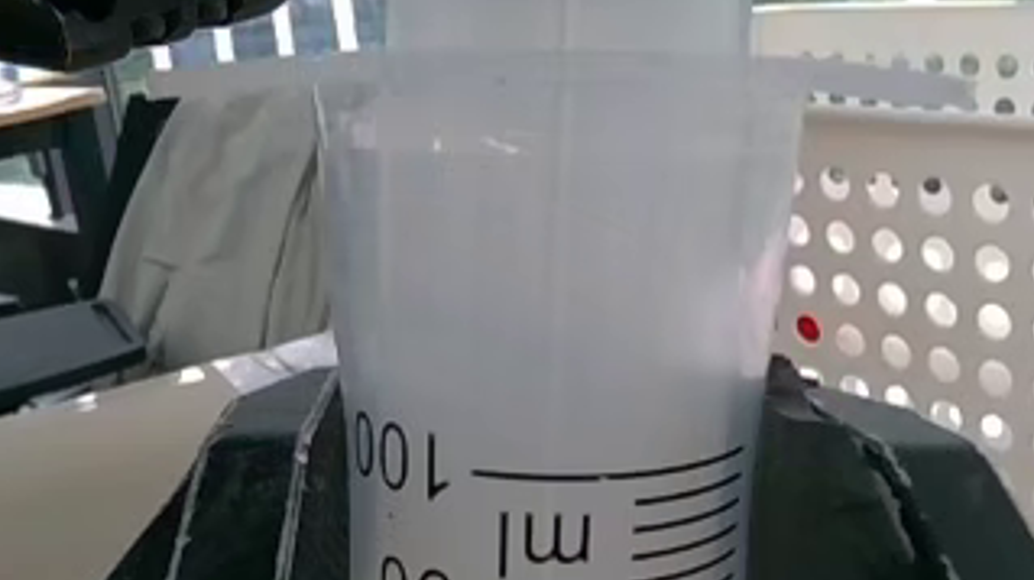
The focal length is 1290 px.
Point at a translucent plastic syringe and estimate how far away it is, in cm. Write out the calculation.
Position in the image: (562, 160)
Opposite edges: (351, 455), (750, 455)
Span in pixels = 750 - 351 = 399 px
Real span: about 2.8 cm
Distance = focal length * real span / span in pixels = 1290 * 2.8 / 399 = 9.1 cm
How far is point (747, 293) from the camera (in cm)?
8.8
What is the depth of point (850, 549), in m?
0.075
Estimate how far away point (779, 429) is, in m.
0.089
